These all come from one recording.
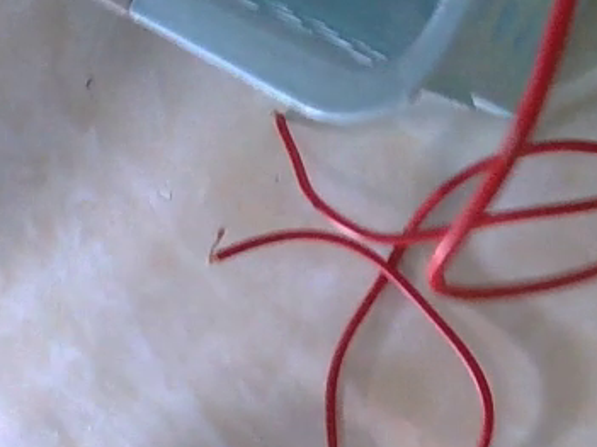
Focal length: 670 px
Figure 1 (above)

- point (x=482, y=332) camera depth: 17.9 centimeters
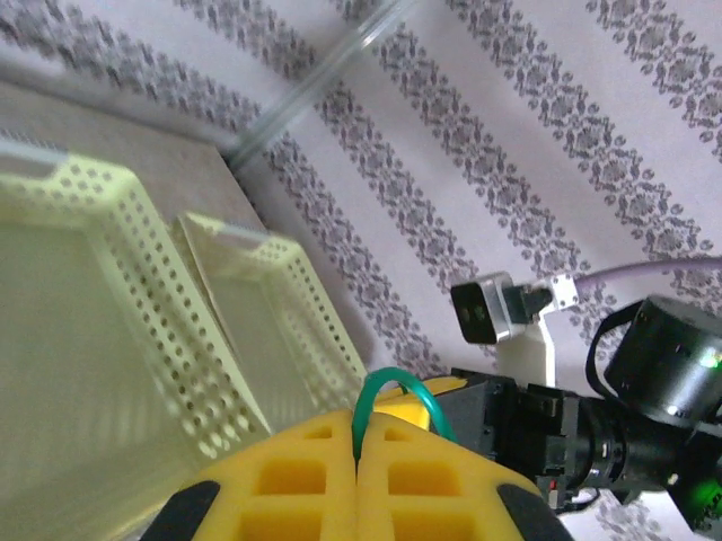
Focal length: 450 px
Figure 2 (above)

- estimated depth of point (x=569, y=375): 64.6 centimeters
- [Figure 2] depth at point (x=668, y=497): 59.6 centimeters
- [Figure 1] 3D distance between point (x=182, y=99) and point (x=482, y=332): 13.0 centimeters
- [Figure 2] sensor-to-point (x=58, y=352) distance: 33.5 centimeters
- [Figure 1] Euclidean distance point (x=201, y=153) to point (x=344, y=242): 6.3 centimeters
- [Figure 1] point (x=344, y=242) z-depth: 20.1 centimeters
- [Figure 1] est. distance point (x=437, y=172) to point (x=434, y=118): 1.5 centimeters
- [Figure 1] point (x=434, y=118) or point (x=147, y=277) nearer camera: point (x=434, y=118)
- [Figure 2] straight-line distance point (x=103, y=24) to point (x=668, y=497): 92.2 centimeters
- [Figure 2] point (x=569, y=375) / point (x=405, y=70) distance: 54.1 centimeters
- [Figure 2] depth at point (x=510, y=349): 27.6 centimeters
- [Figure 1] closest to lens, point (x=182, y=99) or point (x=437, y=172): point (x=437, y=172)
